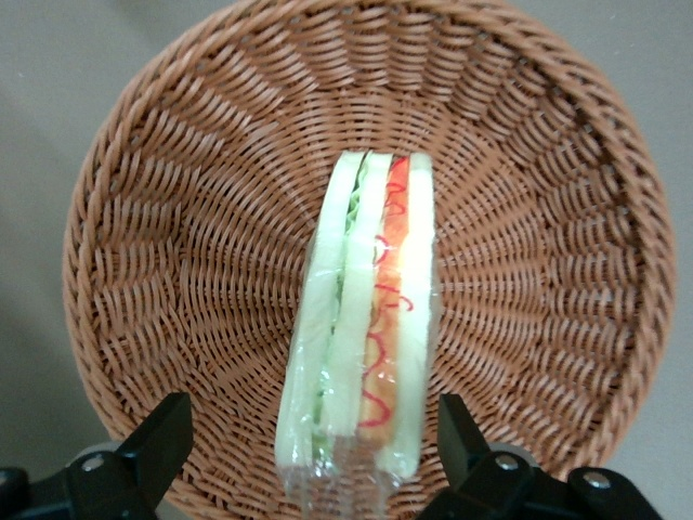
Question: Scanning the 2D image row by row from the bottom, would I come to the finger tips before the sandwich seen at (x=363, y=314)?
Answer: Yes.

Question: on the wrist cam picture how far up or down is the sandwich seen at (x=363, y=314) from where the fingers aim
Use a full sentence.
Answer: Relative to where the jaws point in the wrist view, the sandwich seen at (x=363, y=314) is 3.5 cm up.

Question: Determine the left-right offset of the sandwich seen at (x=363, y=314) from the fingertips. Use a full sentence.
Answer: Measured sideways from the fingers, the position of the sandwich seen at (x=363, y=314) is 1.7 cm to the right.

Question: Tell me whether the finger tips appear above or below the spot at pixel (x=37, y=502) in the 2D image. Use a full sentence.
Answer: In the 2D image, the finger tips are above the spot at pixel (x=37, y=502).

